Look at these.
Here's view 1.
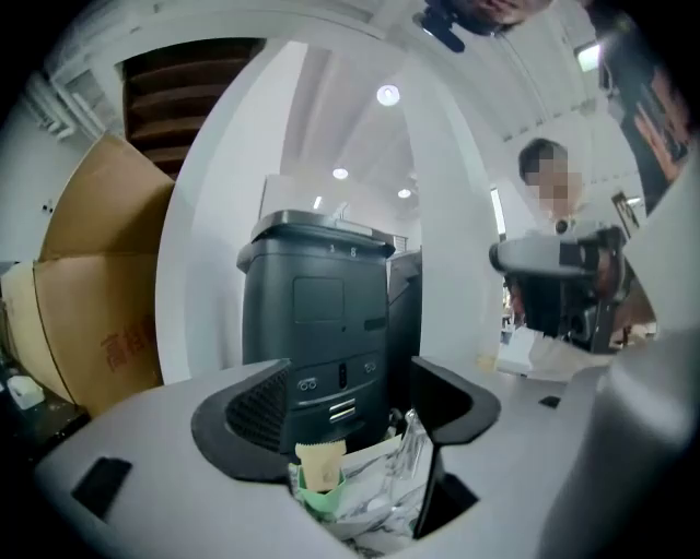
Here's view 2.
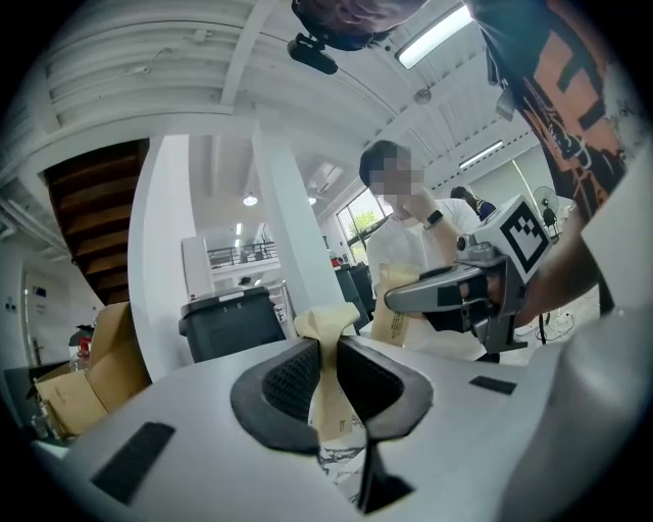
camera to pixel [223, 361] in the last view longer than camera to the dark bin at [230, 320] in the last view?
No
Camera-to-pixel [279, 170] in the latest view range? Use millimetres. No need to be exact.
879
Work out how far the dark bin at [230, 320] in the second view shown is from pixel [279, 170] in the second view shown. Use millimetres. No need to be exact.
937
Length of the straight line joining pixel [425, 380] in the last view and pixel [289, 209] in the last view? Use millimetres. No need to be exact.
892
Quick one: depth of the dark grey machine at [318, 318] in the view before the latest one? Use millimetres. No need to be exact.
472
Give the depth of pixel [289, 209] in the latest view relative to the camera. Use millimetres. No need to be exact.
832
